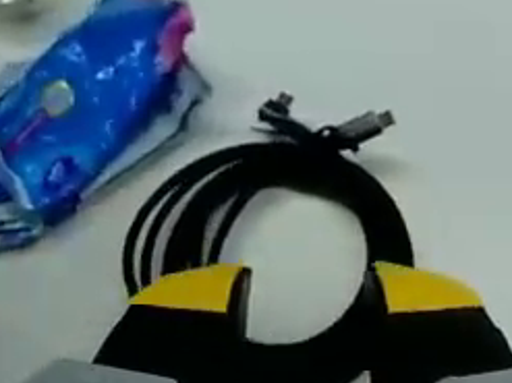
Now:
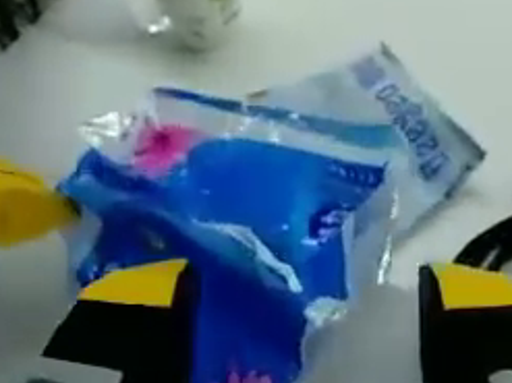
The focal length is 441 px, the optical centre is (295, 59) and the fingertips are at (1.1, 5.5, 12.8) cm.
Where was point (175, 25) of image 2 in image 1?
out of view
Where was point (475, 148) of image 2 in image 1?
[202, 81]
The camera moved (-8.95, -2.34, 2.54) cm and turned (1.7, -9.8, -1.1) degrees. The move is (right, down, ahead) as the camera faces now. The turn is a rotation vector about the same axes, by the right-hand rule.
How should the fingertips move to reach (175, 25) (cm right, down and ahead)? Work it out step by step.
Match in image 1: out of view, so can't triangulate
Depth ≈ 32.0 cm
Right of the camera ≈ -9.0 cm
Down from the camera ≈ -2.5 cm
Offset = (right, down, depth) - fingertips = (-9.0, -2.5, 32.0) - (1.1, 5.5, 12.8) = (-10.1, -8.0, 19.2) cm
Would closing now pinch that exact spot? no
